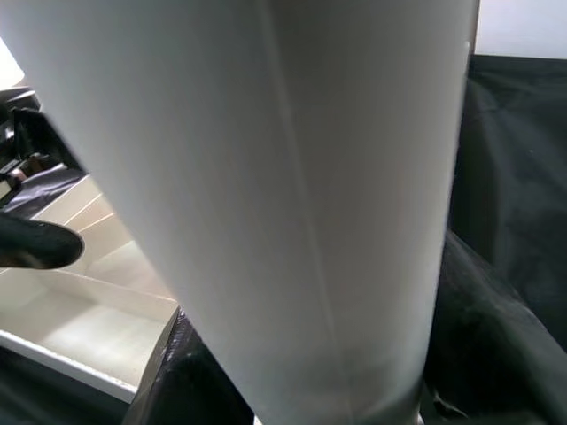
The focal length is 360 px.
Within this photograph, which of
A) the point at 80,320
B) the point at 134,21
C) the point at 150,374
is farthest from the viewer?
the point at 80,320

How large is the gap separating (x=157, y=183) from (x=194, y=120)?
0.01 metres

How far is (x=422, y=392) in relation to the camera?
0.07 m

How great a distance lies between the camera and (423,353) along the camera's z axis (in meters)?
0.06

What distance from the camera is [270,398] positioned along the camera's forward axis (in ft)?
0.20

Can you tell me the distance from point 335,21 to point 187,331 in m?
0.06

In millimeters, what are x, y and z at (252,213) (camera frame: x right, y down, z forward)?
(-4, 1, 46)

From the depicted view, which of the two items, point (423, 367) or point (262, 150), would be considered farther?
point (423, 367)

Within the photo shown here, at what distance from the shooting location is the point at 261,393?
0.06 meters

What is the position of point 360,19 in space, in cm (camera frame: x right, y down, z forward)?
(0.8, -2.0, 3.7)

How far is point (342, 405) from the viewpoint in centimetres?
5.9

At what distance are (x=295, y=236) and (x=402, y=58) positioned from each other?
25mm

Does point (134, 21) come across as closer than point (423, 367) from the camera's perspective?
Yes

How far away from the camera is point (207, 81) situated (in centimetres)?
3.8

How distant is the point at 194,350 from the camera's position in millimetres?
62

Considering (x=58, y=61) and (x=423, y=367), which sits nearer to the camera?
(x=58, y=61)

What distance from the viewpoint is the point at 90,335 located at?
0.30 m

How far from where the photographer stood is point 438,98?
0.05 m

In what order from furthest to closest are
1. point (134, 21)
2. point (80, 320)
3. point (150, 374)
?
point (80, 320) → point (150, 374) → point (134, 21)

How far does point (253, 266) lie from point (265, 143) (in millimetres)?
18

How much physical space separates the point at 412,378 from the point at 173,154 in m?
0.05

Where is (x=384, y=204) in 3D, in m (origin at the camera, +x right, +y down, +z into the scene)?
(0.014, -0.001, 0.049)
